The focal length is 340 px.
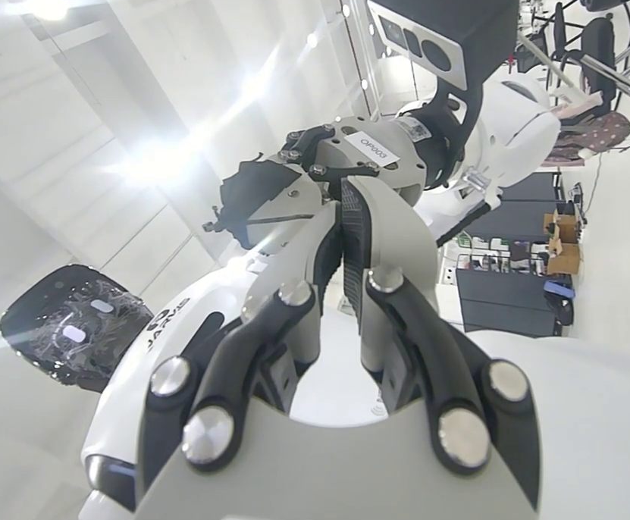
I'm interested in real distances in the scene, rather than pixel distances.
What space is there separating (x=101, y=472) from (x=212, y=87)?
15.037 ft

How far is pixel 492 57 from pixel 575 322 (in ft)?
13.668

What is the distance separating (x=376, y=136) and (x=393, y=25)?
0.229 feet

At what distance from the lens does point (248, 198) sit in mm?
202

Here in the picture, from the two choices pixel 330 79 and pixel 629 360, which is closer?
pixel 629 360

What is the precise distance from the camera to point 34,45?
100.78 inches

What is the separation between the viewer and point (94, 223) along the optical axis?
327.4 centimetres

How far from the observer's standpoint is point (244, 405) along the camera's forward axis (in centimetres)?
7.8

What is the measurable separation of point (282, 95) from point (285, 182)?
558.8cm

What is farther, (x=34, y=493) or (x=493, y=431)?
(x=34, y=493)

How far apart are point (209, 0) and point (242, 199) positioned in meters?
5.001

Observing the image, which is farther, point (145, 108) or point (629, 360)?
point (145, 108)

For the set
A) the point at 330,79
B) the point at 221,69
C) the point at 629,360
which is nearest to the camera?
the point at 629,360

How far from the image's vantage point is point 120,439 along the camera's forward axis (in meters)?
0.360

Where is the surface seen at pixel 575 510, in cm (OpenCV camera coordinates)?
(18.4, 17.1, 26.0)

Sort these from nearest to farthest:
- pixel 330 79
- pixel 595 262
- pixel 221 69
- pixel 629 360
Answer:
pixel 629 360 → pixel 595 262 → pixel 221 69 → pixel 330 79

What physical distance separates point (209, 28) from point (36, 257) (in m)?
3.125

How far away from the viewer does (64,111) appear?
2.849m

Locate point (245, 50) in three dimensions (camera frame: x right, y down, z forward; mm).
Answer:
(-985, -2958, 4352)

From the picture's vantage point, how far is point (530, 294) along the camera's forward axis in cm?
383.5

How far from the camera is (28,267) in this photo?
3208mm

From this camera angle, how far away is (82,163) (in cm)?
304.5

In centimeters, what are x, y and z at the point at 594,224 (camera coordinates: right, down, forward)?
(270.8, -34.7, 304.3)
